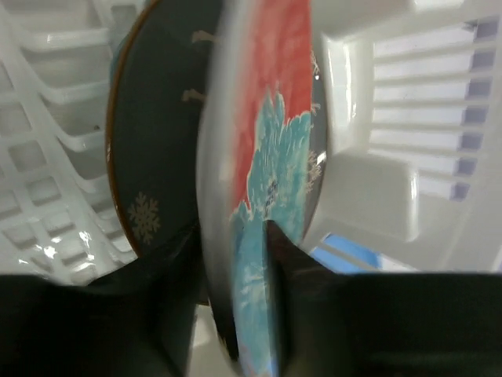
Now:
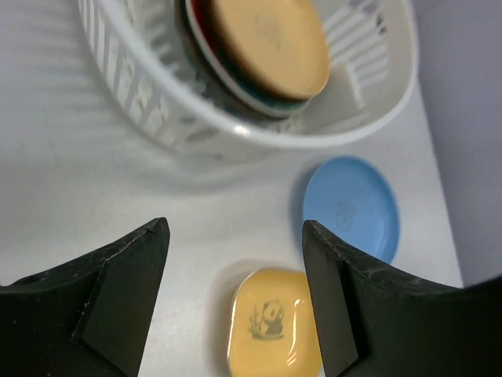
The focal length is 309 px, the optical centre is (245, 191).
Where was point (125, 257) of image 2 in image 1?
on the gripper
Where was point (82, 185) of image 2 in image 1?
out of view
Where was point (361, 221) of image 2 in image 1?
hidden
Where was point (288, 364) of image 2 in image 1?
out of view
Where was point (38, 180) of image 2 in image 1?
out of view
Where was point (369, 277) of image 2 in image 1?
on the gripper
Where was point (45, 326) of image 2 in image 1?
on the gripper
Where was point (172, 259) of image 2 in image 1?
out of view
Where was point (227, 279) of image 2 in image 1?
out of view
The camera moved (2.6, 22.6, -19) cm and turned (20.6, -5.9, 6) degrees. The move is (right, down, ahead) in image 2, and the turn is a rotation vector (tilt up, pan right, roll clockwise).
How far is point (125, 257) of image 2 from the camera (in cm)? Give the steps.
Same point in image 1: it moves with the camera, so can't triangulate
Estimated depth ≈ 9.9 cm
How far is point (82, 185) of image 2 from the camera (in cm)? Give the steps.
Same point in image 1: out of view, so can't triangulate
Estimated depth ≈ 32.6 cm
